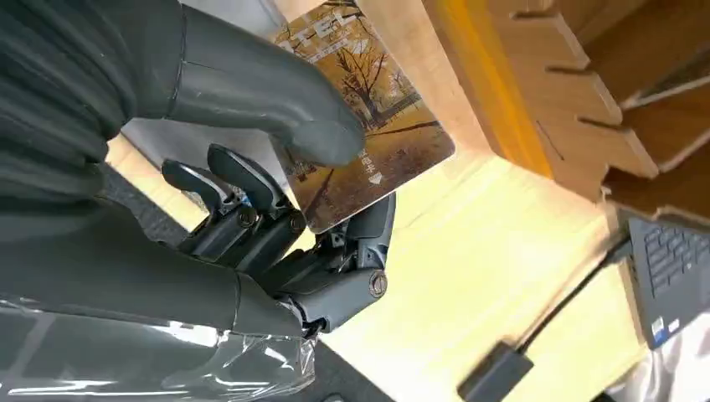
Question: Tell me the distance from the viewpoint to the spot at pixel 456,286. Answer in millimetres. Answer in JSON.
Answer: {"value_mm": 311}

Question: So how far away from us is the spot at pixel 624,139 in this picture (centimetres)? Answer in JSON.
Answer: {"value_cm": 14.0}

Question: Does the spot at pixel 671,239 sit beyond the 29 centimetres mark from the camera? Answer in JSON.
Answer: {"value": true}

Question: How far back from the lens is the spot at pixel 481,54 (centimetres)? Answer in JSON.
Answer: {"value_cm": 19.3}

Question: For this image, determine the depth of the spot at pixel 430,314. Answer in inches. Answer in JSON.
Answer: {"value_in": 12.3}

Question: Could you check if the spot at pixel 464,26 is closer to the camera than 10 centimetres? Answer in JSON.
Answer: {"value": false}

